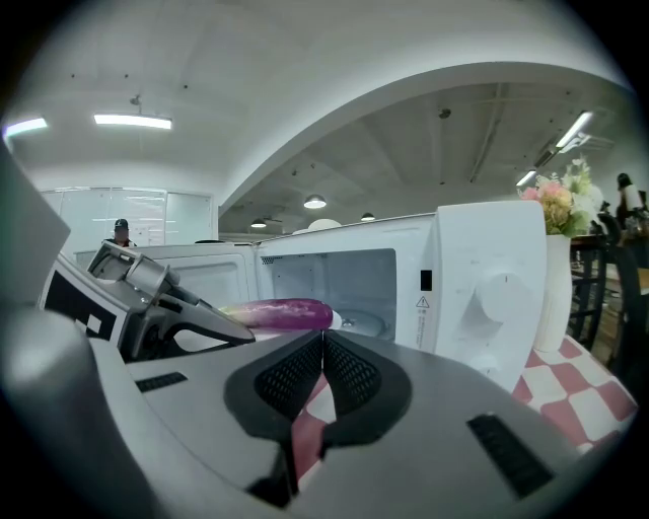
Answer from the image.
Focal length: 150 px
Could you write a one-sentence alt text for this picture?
A wide-angle view from a robot gripper shows another gripper by a white kitchen appliance, with flowers on a checkered tablecloth to the right.
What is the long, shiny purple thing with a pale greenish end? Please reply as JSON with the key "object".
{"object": "eggplant"}
Report the depth value at point (314, 252).
0.23 metres
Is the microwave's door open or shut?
Open
Estimate the distance between the camera and point (299, 318).
0.16 metres
Seen from the camera, which is farther off, point (299, 159) or the eggplant at pixel (280, 314)?
Point (299, 159)
